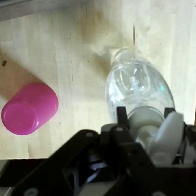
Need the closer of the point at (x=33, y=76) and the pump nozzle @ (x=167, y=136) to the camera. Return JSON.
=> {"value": "pump nozzle @ (x=167, y=136)"}
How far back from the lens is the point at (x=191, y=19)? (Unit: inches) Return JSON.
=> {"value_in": 13}
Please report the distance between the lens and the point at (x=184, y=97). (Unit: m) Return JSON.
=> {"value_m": 0.37}
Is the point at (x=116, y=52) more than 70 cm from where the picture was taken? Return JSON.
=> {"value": false}
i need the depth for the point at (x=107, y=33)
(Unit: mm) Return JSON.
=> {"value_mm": 349}
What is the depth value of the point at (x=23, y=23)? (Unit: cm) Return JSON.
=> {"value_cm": 35}
